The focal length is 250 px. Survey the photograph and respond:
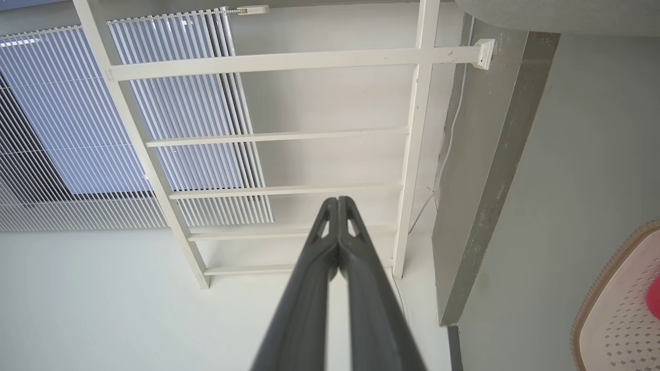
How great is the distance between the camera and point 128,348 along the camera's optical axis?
3.346 feet

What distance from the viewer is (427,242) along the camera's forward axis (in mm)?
1095

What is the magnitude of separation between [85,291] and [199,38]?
1226 millimetres

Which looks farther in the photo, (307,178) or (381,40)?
(307,178)

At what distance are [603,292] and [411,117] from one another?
541 millimetres

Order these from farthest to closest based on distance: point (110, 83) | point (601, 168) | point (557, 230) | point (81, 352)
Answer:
point (81, 352) > point (110, 83) > point (557, 230) > point (601, 168)

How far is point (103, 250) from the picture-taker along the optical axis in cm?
116.3

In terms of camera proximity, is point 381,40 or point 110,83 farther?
point 381,40

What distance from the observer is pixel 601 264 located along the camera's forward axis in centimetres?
43.4

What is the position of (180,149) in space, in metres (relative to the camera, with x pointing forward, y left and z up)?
(0.874, 0.520, 0.125)

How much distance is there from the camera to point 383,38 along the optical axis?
82.0 centimetres

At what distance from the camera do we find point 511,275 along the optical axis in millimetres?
689

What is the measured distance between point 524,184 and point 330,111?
64.4 cm

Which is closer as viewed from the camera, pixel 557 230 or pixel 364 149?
pixel 557 230

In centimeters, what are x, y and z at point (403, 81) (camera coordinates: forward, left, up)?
(88.5, -26.0, 36.6)

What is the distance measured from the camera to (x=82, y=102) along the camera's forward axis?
2.968 ft

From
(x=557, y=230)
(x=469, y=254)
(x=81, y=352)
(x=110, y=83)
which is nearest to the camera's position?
(x=557, y=230)

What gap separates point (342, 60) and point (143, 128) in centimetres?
61.0

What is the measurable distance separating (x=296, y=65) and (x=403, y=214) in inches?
23.07

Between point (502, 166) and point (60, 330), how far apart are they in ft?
5.977

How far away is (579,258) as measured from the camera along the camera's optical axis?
0.480 m

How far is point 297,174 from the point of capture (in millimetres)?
1088

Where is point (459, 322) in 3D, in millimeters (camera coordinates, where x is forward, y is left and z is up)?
(1006, -522, -551)
